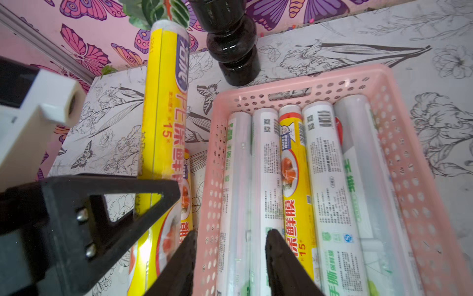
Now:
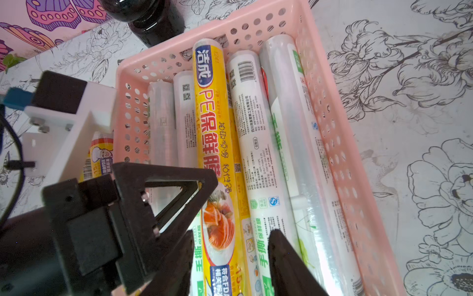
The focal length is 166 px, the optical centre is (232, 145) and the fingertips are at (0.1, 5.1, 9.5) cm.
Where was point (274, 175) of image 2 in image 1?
[348, 214]
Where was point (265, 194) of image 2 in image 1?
[340, 229]
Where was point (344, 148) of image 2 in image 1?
[429, 205]
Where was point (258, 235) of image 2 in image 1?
[329, 266]
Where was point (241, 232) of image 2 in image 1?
[311, 261]
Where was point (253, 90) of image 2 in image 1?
[330, 135]
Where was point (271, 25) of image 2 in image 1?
[351, 87]
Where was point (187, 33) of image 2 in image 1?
[279, 81]
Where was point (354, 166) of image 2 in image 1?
[440, 224]
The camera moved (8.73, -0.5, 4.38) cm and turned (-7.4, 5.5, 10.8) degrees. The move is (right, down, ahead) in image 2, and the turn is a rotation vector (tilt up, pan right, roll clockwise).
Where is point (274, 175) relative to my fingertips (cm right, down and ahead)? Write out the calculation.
Same point in image 1: (348, 214)
Lens distortion: small
Without the rotation = (348, 214) rotated by (7.4, -5.5, -10.8) degrees = (330, 168)
Shift in x = 330 − 274 = 56 px
Pixels from centre = 330 − 232 = 98 px
Depth = (focal length × move right − pixels from centre × move ahead) ÷ shift = (166 × 8.73 − 98 × 4.38) ÷ 56 = (1449.18 − 429.24) ÷ 56 = 1019.94 ÷ 56 = 18.2 cm
Right of the camera ≈ 4.6 cm
Down from the camera ≈ 3.1 cm
Offset = (right, down, depth) − fingertips = (4.6, 3.1, 18.2) − (0.1, 5.1, 9.5) = (4.5, -2.0, 8.7) cm
Would the fingertips close on that exact spot? no
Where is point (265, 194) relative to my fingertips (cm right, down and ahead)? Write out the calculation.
Same point in image 1: (340, 229)
Lens distortion: small
Without the rotation = (340, 229) rotated by (7.4, -5.5, -10.8) degrees = (325, 182)
Shift in x = 325 − 265 = 60 px
Pixels from centre = 325 − 232 = 93 px
Depth = (focal length × move right − pixels from centre × move ahead) ÷ shift = (166 × 8.73 − 93 × 4.38) ÷ 60 = (1449.18 − 407.34) ÷ 60 = 1041.84 ÷ 60 = 17.4 cm
Right of the camera ≈ 3.5 cm
Down from the camera ≈ 4.7 cm
Offset = (right, down, depth) − fingertips = (3.5, 4.7, 17.4) − (0.1, 5.1, 9.5) = (3.4, -0.4, 7.9) cm
Would the fingertips close on that exact spot? no
